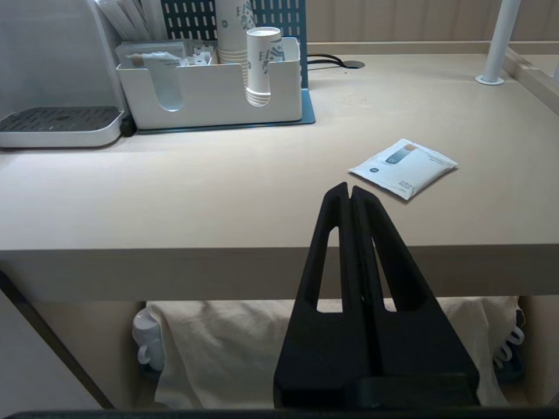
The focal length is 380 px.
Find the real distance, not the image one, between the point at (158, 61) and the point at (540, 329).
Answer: The distance is about 82.2 cm.
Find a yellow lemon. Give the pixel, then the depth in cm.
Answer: There isn't a yellow lemon in this view.
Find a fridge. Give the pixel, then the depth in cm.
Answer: This photo doesn't show any fridge.
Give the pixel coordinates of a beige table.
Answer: (177, 191)
